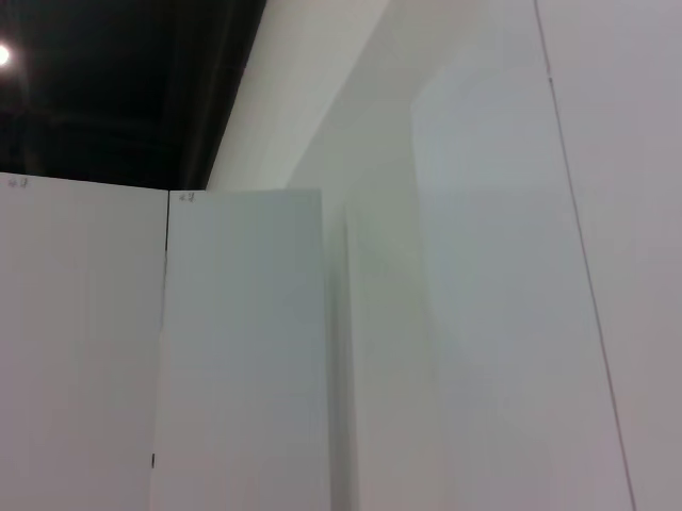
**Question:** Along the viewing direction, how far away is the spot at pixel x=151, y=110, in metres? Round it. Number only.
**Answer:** 3.8

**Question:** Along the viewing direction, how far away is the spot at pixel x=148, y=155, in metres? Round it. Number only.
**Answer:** 4.2

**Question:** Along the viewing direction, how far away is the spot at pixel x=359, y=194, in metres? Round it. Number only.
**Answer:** 1.3

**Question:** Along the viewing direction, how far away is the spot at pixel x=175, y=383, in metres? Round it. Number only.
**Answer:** 1.3

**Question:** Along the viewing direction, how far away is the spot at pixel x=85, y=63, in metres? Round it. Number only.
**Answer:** 3.6

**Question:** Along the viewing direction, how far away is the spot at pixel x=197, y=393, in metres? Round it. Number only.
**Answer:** 1.3

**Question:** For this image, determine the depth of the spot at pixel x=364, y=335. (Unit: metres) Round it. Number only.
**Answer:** 1.2

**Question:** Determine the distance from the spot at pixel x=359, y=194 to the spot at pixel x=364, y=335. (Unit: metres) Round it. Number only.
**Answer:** 0.3

